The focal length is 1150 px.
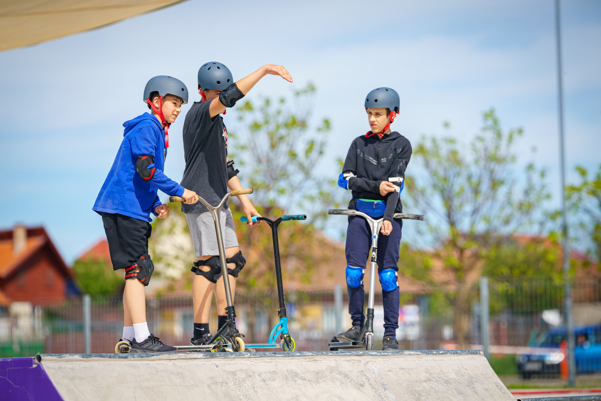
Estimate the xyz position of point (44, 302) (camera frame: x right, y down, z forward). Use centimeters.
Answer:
(-690, 276, 3095)

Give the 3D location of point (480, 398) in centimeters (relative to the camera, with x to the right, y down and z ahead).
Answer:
(115, 127, 734)

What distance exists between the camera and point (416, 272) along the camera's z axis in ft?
125

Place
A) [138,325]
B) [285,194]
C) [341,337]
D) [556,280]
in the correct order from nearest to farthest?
[138,325], [341,337], [556,280], [285,194]

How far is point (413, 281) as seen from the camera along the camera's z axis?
128 ft

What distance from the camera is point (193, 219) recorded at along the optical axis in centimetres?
884

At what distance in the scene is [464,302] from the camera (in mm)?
28781

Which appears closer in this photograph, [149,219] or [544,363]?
[149,219]

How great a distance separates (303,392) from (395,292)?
3.47 m

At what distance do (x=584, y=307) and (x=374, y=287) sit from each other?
19.8 m

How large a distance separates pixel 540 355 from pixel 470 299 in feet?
7.02

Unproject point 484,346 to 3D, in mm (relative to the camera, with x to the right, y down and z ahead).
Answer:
(3585, 2832, 22344)

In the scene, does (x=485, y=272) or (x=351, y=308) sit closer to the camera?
(x=351, y=308)

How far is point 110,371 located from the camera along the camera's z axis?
18.0 ft

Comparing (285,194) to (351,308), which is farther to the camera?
(285,194)

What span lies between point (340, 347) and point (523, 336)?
58.0ft

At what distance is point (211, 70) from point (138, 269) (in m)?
1.99

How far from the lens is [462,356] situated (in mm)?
8211

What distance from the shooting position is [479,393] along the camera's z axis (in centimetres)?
745

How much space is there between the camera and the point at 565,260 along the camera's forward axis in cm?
3425

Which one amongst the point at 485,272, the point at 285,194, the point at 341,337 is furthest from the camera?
the point at 485,272

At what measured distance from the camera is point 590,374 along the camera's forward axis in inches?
907

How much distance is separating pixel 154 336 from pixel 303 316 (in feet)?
65.6
